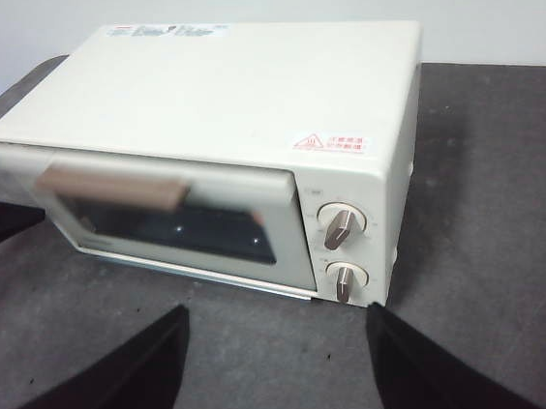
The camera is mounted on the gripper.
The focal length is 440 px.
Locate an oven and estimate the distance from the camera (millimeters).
231,99, 366 millimeters
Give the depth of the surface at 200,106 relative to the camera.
366 millimeters
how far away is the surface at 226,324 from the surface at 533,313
298 millimeters
